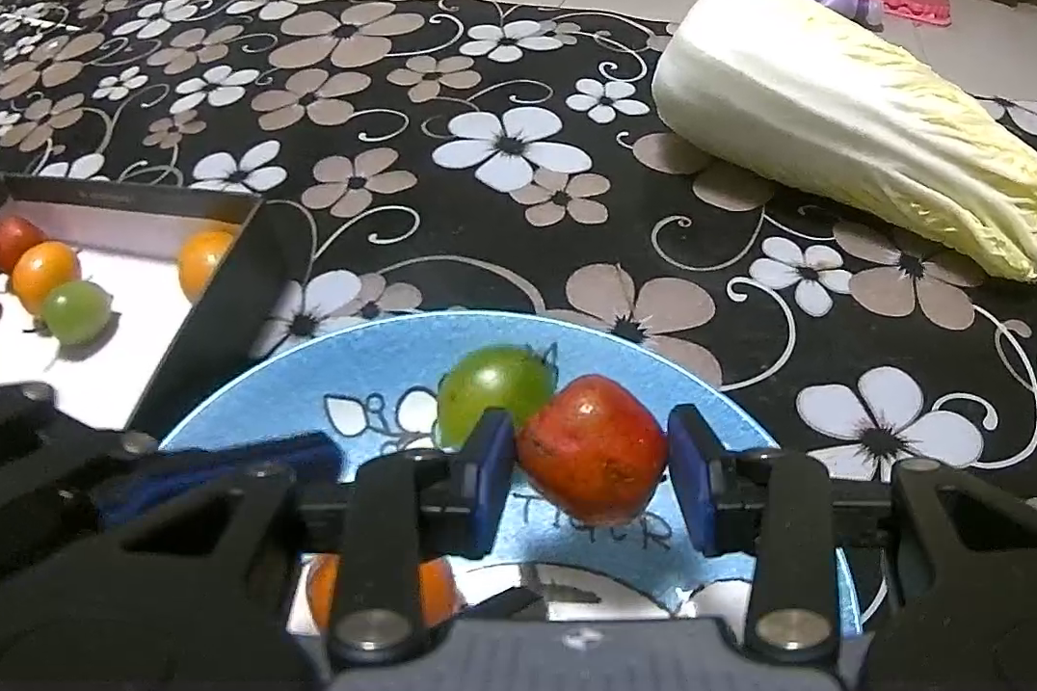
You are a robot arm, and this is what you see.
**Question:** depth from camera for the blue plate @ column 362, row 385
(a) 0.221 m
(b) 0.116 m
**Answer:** (a)

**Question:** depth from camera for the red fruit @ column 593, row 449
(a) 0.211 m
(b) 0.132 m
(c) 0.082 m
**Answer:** (b)

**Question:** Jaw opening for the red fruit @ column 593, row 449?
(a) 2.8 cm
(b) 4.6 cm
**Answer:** (a)

